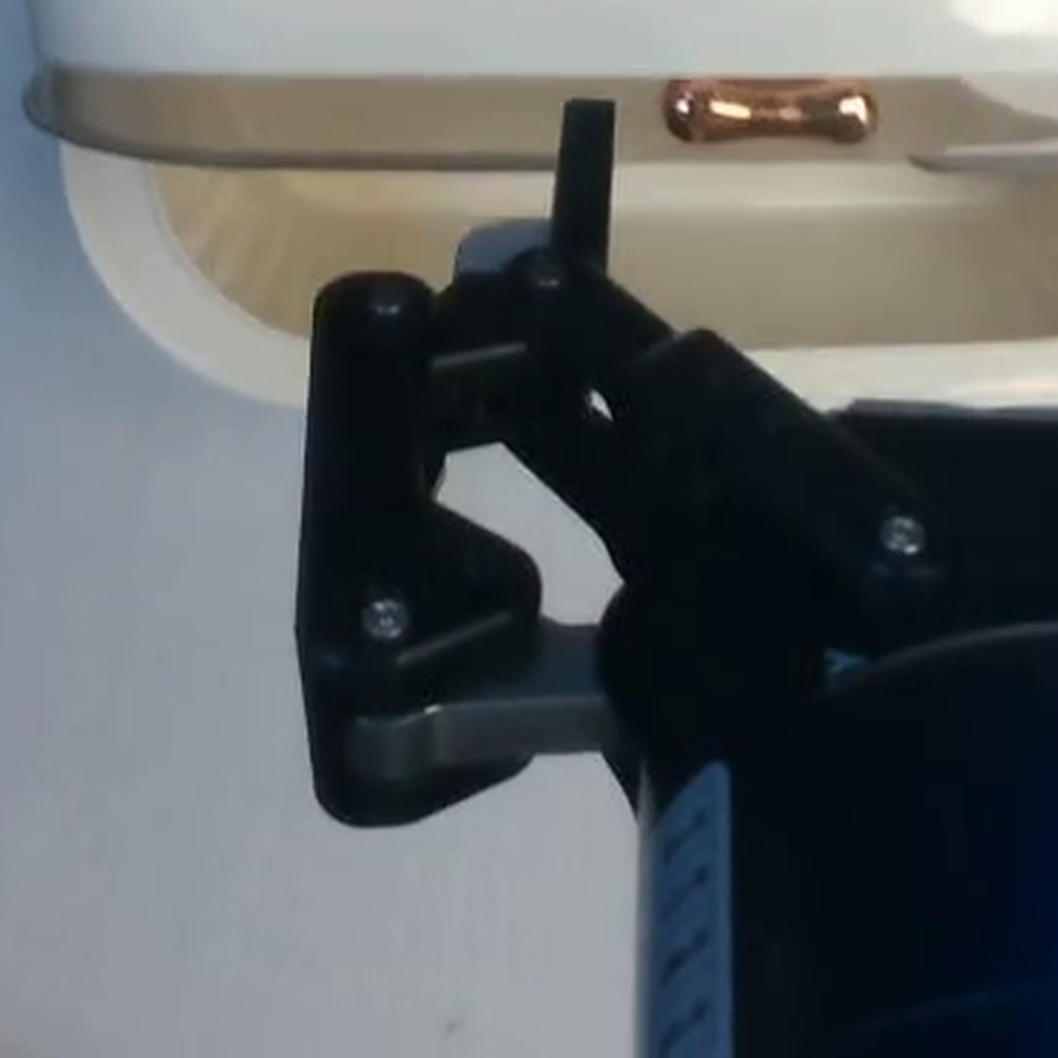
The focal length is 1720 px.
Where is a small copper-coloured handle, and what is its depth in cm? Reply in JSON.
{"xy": [712, 106], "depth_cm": 35.1}
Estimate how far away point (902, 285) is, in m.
0.585
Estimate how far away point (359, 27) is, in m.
0.342
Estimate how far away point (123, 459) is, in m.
0.669
